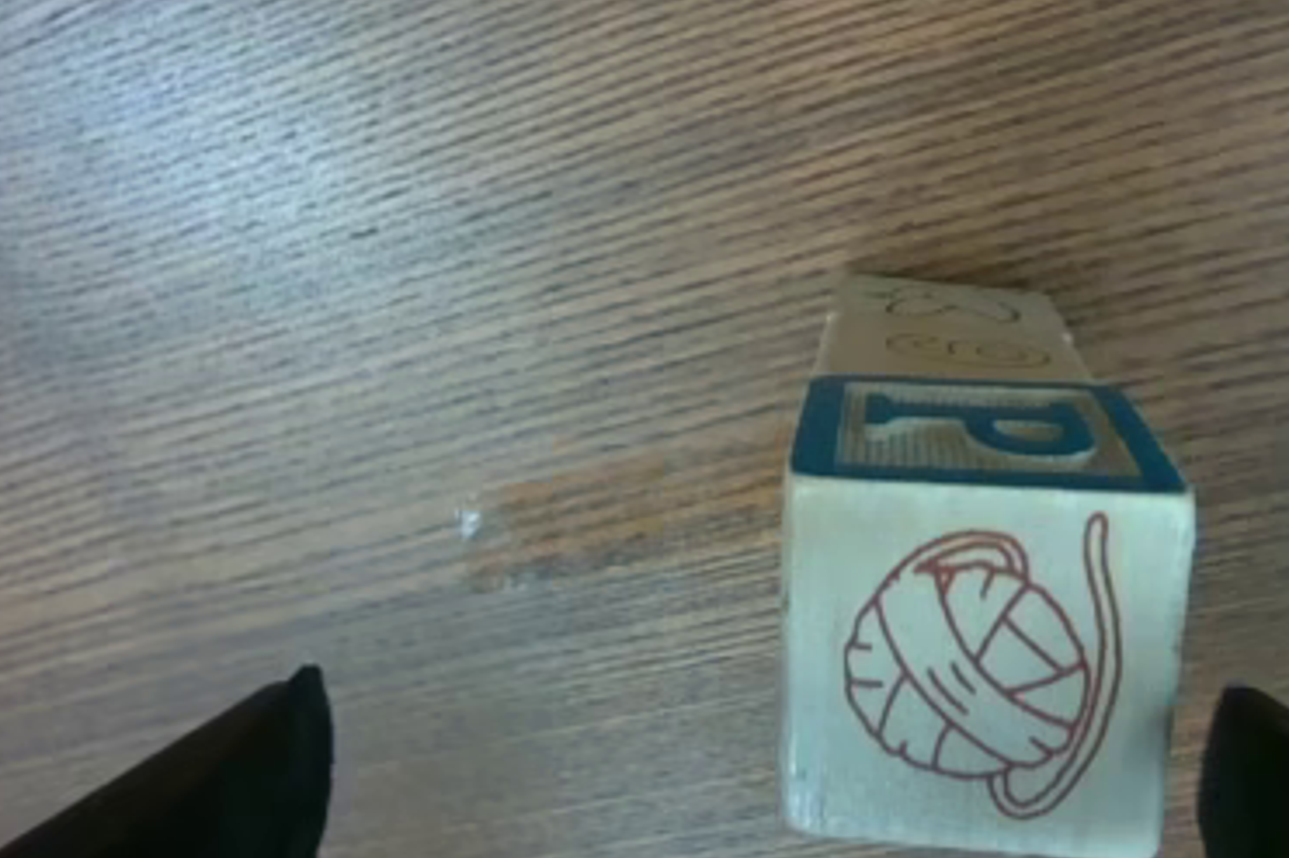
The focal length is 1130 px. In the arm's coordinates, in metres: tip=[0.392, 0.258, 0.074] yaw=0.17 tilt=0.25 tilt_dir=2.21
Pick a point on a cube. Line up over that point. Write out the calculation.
Cube: at (988, 501)
Going straight down, the gripper lands at: (761, 740)
Error right in the picture ≈ 0.017 m
Error up in the picture ≈ 0.023 m
Picture right, in the arm's axes = (cos(yaw), sin(yaw)) = (cos(0.17), sin(0.17)) = (0.986, 0.169)
Picture up, in the arm's axes = (-sin(yaw), cos(yaw)) = (-0.169, 0.986)
Move = error right * picture right + error up * picture up = 0.017 * (0.986, 0.169) + 0.023 * (-0.169, 0.986) = (0.013, 0.026) m
Target = tip + move = (0.392, 0.258) + (0.013, 0.026) = (0.405, 0.284) m
Distance to move = sqrt(0.013^2 + 0.026^2) = 0.029 m
Lined up before moving (within 0.02 m)? 0.029 >= 0.02, so no
